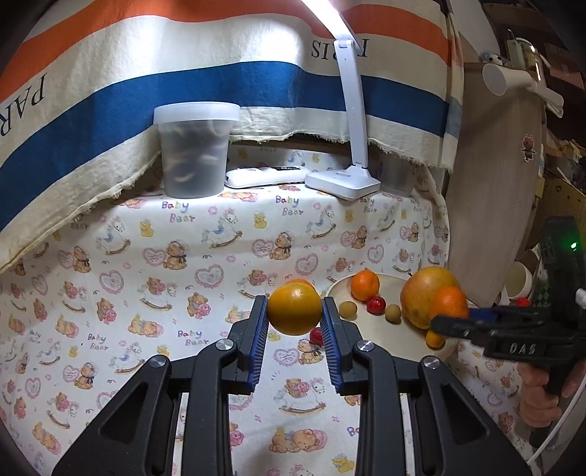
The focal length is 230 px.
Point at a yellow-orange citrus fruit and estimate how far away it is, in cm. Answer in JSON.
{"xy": [295, 309], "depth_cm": 10.3}
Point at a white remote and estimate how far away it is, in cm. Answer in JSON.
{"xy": [266, 176], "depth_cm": 29.7}
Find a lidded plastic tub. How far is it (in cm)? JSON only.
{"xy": [196, 150], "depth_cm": 21.0}
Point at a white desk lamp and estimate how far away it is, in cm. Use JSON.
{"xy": [342, 181], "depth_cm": 29.4}
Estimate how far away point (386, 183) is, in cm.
38.2
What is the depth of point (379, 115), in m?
0.274
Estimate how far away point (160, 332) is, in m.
0.224
